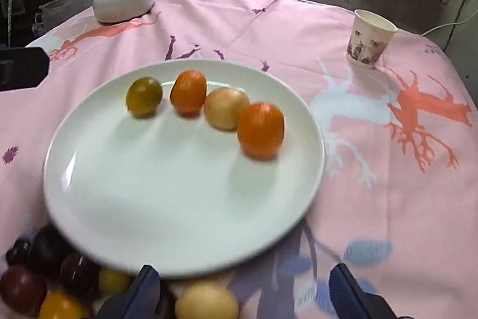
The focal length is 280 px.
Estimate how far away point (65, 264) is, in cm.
15.3
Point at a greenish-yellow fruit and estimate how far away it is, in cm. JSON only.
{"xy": [144, 97], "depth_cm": 25.8}
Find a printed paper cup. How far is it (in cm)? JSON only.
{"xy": [371, 39], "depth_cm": 34.1}
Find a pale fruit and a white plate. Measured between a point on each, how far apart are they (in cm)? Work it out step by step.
Pale fruit: at (226, 108), depth ≈ 25.5 cm
White plate: at (159, 195), depth ≈ 22.7 cm
Difference across the image ≈ 9.8 cm
Depth difference = 25.5 - 22.7 = 2.8 cm
Straight-line distance = √(difference across the image² + depth difference²) = √(9.8² + 2.8²) = 10.2 cm
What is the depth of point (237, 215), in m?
0.219
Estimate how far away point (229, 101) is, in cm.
25.5
